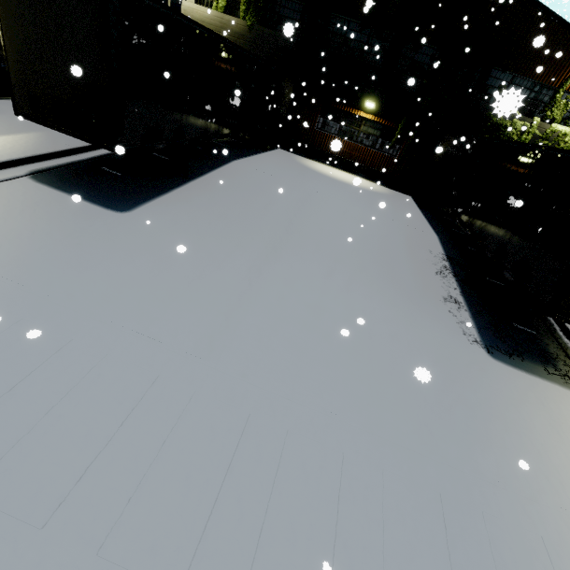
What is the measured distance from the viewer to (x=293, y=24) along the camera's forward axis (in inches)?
666

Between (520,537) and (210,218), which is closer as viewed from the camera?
(520,537)

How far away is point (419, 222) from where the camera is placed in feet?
45.1

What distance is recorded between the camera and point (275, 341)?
5.40 m

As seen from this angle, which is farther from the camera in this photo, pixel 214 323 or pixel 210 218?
pixel 210 218

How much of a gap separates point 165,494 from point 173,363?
172 cm

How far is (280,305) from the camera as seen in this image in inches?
247

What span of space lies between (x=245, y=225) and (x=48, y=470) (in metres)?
6.78

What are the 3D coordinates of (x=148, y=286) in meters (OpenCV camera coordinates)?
(-2.58, 0.03, 5.61)

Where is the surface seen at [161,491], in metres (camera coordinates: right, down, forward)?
(-1.35, 2.25, 3.21)

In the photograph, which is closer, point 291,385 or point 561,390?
point 291,385

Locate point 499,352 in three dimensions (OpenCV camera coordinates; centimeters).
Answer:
(507, 161, 711)

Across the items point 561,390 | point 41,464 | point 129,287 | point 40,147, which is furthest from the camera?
point 40,147

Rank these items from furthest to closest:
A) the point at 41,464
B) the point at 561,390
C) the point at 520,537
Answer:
the point at 561,390 > the point at 520,537 > the point at 41,464

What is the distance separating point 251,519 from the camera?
324 centimetres

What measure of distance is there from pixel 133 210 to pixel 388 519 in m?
8.04

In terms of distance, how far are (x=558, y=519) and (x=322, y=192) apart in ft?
38.2

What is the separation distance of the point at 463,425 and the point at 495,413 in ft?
3.12

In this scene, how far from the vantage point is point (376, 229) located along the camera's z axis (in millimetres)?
11274

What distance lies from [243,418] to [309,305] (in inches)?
119

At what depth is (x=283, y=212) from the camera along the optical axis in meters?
10.1

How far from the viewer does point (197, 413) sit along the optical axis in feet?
13.1

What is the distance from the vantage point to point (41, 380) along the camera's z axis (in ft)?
12.3
